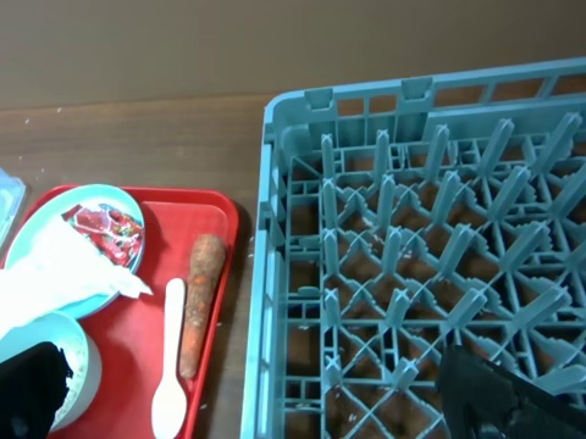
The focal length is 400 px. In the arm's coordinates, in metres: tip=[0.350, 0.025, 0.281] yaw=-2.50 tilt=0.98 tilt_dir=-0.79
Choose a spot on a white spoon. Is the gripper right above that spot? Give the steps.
White spoon: at (169, 407)
Spot straight below the gripper: (317, 428)
Gap right in the picture ≈ -0.135 m
Gap up in the picture ≈ 0.018 m
Picture right, in the arm's axes = (cos(yaw), sin(yaw)) = (cos(-2.50), sin(-2.50)) = (-0.801, -0.598)
Picture up, in the arm's axes = (-sin(yaw), cos(yaw)) = (0.598, -0.801)
Move = gap right × picture right + gap up × picture up = -0.135 × (-0.801, -0.598) + 0.018 × (0.598, -0.801) = (0.119, 0.066) m
Target = tip + move = (0.350, 0.025) + (0.119, 0.066) = (0.469, 0.091) m
Length of the move = √(0.119² + 0.066²) = 0.136 m
Lined up (within 0.02 m)? 0.136 ≥ 0.02, so no
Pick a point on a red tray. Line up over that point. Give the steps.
Red tray: at (184, 214)
Spot straight below the gripper: (317, 428)
Gap right in the picture ≈ -0.142 m
Gap up in the picture ≈ 0.235 m
Picture right, in the arm's axes = (cos(yaw), sin(yaw)) = (cos(-2.50), sin(-2.50)) = (-0.801, -0.598)
Picture up, in the arm's axes = (-sin(yaw), cos(yaw)) = (0.598, -0.801)
Move = gap right × picture right + gap up × picture up = -0.142 × (-0.801, -0.598) + 0.235 × (0.598, -0.801) = (0.254, -0.103) m
Target = tip + move = (0.350, 0.025) + (0.254, -0.103) = (0.604, -0.078) m
Length of the move = √(0.254² + (-0.103)²) = 0.274 m
Lined up before the move (within 0.02 m)? 0.274 ≥ 0.02, so no
